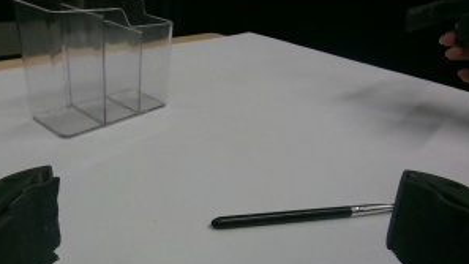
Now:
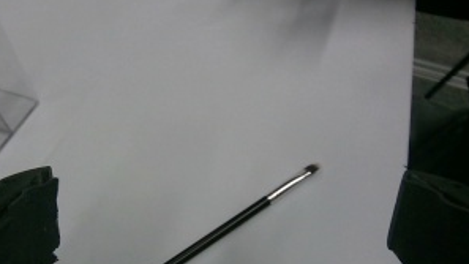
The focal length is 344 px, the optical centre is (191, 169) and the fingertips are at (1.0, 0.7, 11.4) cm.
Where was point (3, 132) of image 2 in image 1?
[132, 111]
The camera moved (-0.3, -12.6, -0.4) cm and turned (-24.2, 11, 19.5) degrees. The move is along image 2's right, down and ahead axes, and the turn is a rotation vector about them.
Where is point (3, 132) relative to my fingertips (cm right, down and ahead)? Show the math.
In image 1: (132, 111)
Lens distortion: small
Corrected for the turn = (132, 111) rotated by (24.2, -11, -19.5) degrees = (-5, -24)
Disparity in y = -24 - 132 = -156 px
Pixels from centre = -24 - 169 = -193 px
Depth = (focal length × move down - pixels from centre × move ahead) / disparity = (344 × (-12.6) - (-193) × (-0.4)) / (-156) = (-4334.4 - 77.2) / (-156) = -4411.6 / (-156) = 28.3 cm
Right of the camera = (x - centre x) × depth / focal length = (3 - 191) × 28.3 / 344 = -15.5 cm
Down from the camera = (y - centre y) × depth / focal length = (132 - 169) × 28.3 / 344 = -3.0 cm
Offset = (right, down, depth) - fingertips = (-15.5, -3.0, 28.3) - (1.0, 0.7, 11.4) = (-16.5, -3.7, 16.9) cm
If I closed now, would that point be between the fingertips? no
